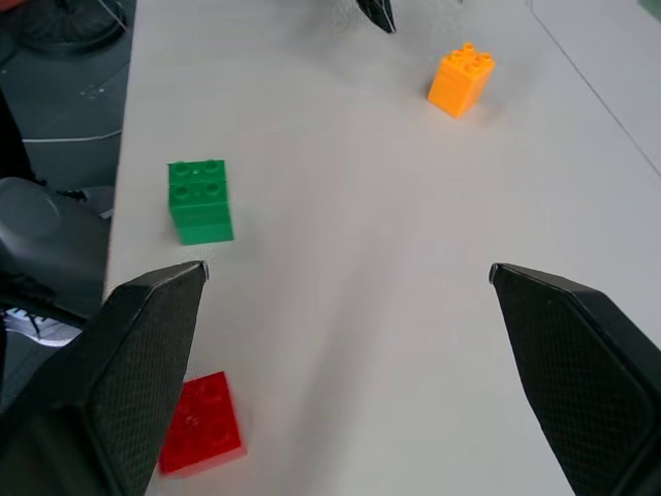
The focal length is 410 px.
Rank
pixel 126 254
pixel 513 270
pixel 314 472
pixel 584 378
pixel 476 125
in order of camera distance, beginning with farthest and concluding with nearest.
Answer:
pixel 476 125 > pixel 126 254 > pixel 314 472 > pixel 513 270 > pixel 584 378

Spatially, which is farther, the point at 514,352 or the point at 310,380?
the point at 310,380

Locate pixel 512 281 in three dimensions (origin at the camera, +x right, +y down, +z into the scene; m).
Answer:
(0.042, 0.008, 0.091)

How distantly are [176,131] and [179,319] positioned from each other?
0.804 feet

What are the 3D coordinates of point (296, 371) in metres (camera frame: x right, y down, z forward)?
(-0.014, 0.063, 0.207)

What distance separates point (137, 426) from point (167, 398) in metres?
0.012

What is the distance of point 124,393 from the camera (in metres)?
0.060

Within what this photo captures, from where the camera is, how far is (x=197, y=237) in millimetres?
234

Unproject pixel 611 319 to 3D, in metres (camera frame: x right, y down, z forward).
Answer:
(0.047, 0.012, 0.066)

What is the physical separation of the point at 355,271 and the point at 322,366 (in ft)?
0.198

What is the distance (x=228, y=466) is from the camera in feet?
0.586

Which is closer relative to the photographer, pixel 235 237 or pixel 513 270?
pixel 513 270

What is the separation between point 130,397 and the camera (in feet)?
0.203

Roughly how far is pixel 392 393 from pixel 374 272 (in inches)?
2.76

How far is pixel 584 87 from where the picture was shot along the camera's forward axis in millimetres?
377

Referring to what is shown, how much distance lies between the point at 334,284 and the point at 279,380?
0.063 m

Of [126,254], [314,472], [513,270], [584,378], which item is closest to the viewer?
[584,378]

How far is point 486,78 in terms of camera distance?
32.2 cm

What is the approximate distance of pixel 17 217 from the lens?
356mm

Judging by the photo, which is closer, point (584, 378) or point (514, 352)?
point (584, 378)

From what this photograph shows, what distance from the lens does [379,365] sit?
213 mm

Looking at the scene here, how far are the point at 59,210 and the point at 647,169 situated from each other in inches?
20.24

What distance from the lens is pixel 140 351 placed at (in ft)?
0.215
